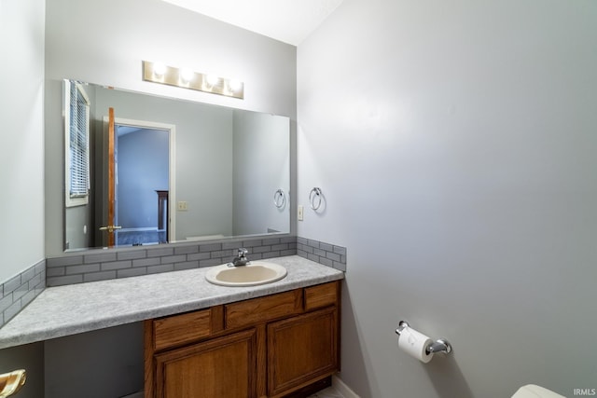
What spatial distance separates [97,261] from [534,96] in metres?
2.26

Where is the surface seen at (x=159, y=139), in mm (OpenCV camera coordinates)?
(-962, -415, 1769)

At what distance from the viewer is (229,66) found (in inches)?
77.3

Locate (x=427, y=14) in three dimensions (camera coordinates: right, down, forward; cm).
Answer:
(62, -89, 123)

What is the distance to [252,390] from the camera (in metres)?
1.45

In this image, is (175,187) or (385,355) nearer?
(385,355)

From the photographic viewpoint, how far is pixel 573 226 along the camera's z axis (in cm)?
82

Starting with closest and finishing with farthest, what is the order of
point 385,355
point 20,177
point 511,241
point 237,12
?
point 511,241 → point 20,177 → point 385,355 → point 237,12

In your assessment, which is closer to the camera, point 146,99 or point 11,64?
point 11,64

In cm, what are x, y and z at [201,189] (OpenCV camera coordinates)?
(-74, -7, 194)

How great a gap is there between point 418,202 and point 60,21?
222cm

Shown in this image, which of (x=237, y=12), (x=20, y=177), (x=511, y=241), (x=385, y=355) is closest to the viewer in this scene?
(x=511, y=241)

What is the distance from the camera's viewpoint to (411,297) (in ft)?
4.31

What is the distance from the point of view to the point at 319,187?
1.96 metres

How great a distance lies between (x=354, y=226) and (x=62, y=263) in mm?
1728

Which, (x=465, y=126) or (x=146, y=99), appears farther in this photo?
(x=146, y=99)

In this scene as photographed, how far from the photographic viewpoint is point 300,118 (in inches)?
86.2

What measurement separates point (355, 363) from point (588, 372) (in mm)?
1146

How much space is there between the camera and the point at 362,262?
1610 mm

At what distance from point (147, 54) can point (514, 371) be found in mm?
2522

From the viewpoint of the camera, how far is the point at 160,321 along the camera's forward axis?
120cm

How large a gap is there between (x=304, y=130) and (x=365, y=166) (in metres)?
0.78

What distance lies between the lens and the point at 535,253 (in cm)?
90
